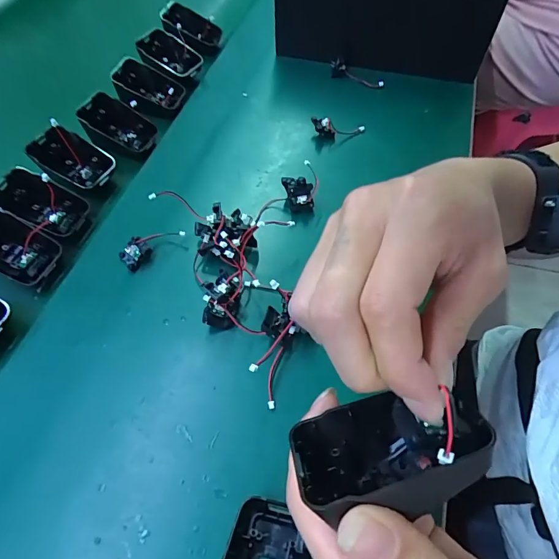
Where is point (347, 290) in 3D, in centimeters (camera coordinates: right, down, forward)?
(2.4, 0.4, 13.5)

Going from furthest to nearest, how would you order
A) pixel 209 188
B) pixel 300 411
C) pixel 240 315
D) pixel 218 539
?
pixel 209 188 → pixel 240 315 → pixel 300 411 → pixel 218 539

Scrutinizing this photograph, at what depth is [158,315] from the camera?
0.292m

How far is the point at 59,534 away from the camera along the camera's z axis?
0.220 m

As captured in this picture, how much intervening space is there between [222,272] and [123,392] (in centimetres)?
10.5

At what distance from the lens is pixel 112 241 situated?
346mm

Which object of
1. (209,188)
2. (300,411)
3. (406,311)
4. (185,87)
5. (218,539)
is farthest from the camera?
(185,87)

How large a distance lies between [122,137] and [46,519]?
13.32 inches

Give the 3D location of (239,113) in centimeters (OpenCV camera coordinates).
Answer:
(-4.3, -17.9, 41.9)

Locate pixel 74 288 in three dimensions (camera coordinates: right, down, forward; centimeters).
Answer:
(-16.6, 0.7, 31.7)

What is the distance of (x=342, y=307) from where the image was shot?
0.132m

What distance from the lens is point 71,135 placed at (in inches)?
14.40

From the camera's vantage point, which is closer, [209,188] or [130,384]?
[130,384]

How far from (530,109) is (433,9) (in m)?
0.541

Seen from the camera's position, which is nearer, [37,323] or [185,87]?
[37,323]

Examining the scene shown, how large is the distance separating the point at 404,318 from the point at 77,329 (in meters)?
0.254

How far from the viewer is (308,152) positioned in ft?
1.291

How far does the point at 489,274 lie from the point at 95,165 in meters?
0.353

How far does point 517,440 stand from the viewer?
1.008ft

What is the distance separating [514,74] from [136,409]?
882 millimetres

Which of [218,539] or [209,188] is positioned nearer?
[218,539]

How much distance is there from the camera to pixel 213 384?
10.32 inches

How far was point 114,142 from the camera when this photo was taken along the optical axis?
380 mm
